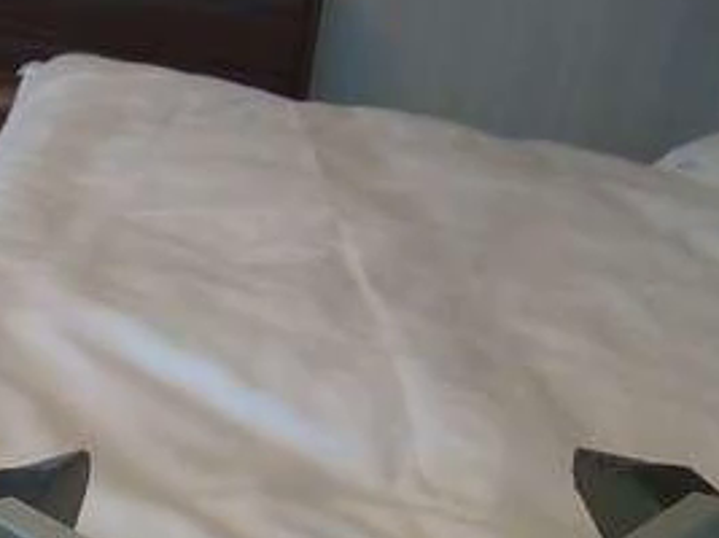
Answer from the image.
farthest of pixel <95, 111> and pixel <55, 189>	pixel <95, 111>
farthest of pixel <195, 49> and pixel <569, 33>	pixel <569, 33>
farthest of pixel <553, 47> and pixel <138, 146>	pixel <553, 47>
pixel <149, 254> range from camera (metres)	0.718
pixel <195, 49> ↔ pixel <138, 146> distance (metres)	2.029
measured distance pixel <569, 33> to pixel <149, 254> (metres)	3.155
